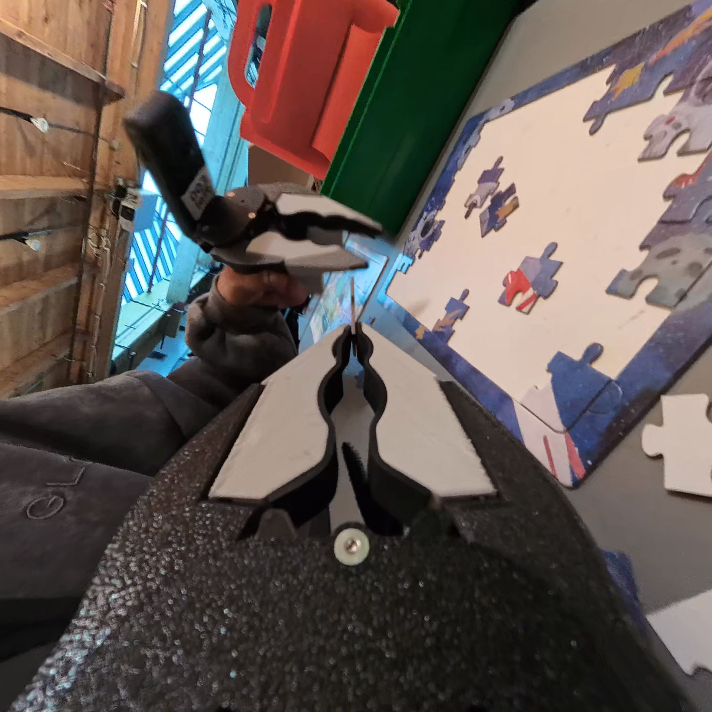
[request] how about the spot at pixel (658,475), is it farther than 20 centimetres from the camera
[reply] No
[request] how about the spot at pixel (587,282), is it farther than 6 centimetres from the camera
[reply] Yes
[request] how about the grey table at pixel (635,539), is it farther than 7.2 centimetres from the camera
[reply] Yes
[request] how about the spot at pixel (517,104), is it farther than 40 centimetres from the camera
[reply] No
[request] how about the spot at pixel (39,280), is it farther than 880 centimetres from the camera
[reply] No
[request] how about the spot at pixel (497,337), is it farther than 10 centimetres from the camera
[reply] Yes
